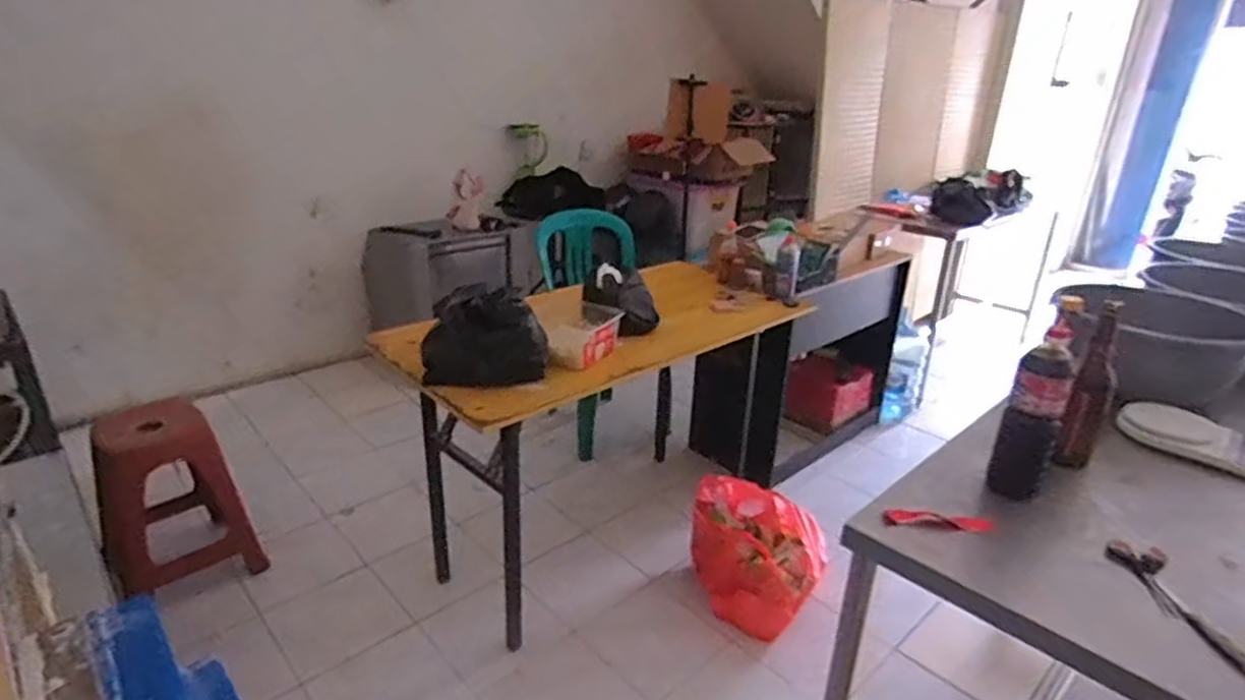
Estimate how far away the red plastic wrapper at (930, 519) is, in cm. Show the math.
Edge pixels: (882, 516), (992, 525)
Real span ≈ 16.3 cm
Span in the image = √((992 - 882)² + (525 - 516)²) = 110 px
Focal length ≈ 690 px
Distance = focal length · real span / span in the image = 690 · 16.3 / 110 = 102.2 cm
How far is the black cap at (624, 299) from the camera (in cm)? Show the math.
Edge pixels: (594, 269), (654, 329)
Real span ≈ 22.6 cm
Span in the image = √((654 - 594)² + (329 - 269)²) = 85 px
Distance = focal length · real span / span in the image = 690 · 22.6 / 85 = 183.5 cm
